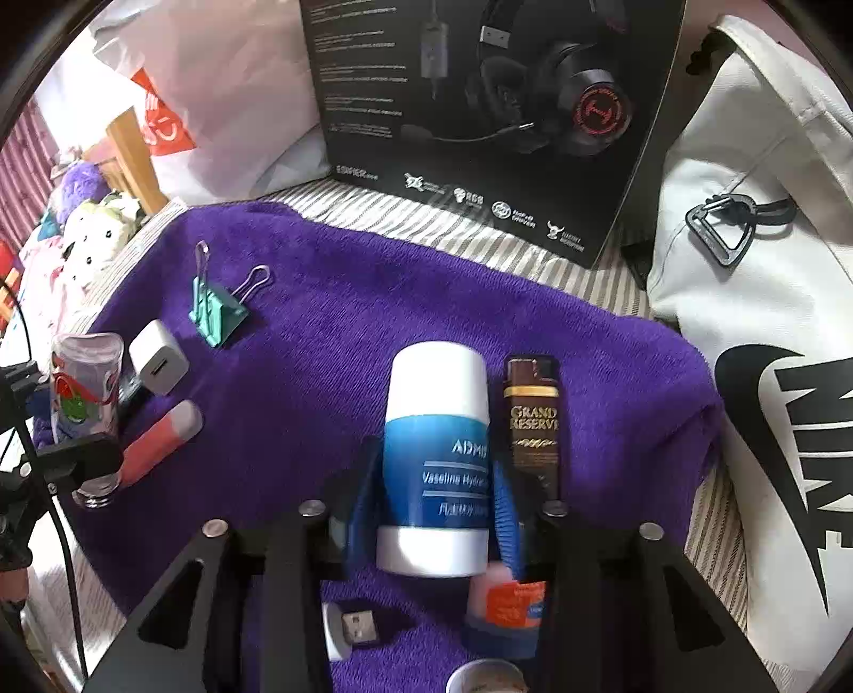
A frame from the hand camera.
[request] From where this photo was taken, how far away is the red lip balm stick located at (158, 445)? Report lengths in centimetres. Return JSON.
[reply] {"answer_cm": 11.7}
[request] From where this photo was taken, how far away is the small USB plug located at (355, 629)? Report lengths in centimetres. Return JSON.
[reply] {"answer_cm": 8.4}
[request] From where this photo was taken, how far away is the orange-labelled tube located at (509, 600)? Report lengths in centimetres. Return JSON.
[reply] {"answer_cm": 8.4}
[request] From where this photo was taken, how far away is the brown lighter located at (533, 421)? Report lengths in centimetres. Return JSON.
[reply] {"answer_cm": 12.3}
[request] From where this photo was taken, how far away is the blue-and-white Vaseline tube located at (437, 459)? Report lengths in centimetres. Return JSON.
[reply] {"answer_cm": 9.3}
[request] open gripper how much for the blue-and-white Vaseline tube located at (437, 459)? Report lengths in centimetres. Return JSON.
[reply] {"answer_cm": 3.4}
